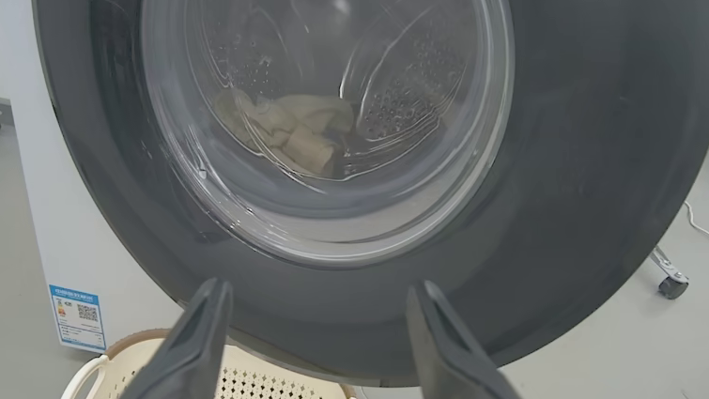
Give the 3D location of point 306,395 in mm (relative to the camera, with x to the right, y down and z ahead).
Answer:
(-60, 246, 557)

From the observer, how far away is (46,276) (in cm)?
54.3

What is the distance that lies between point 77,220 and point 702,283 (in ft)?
4.774

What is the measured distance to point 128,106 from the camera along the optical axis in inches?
16.25

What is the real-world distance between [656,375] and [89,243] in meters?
0.995

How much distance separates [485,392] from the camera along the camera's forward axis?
0.076m

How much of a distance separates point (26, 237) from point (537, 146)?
93.9 centimetres

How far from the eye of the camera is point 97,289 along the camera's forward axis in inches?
21.66

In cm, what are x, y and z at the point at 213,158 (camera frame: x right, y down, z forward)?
(-14.3, -4.2, 45.8)

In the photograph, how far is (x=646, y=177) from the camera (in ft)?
0.809

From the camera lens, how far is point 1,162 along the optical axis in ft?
3.481

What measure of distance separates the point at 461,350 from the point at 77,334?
67.0 cm

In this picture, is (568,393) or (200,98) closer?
(200,98)

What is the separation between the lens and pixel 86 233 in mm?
506

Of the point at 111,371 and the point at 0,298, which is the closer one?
the point at 111,371

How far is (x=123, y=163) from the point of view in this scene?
426 mm

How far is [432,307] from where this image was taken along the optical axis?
97mm

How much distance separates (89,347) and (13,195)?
1.839 ft

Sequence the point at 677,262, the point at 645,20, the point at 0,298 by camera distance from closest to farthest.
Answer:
the point at 645,20 → the point at 0,298 → the point at 677,262

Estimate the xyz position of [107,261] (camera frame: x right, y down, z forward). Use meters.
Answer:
(-0.297, 0.075, 0.525)

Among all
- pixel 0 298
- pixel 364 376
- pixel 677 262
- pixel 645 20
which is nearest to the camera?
pixel 645 20

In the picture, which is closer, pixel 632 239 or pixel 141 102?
pixel 632 239

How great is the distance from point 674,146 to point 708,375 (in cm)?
94.3
